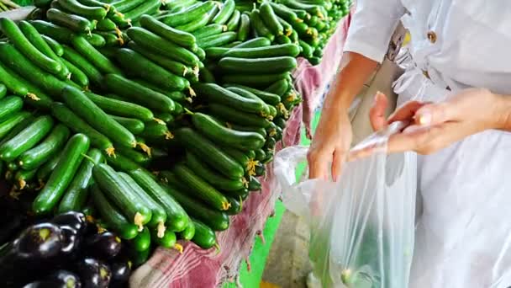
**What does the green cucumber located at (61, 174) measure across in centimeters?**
3.3

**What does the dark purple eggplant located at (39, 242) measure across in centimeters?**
6.5

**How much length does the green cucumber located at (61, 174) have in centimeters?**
15.1

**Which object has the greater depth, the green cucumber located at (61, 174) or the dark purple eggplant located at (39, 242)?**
green cucumber

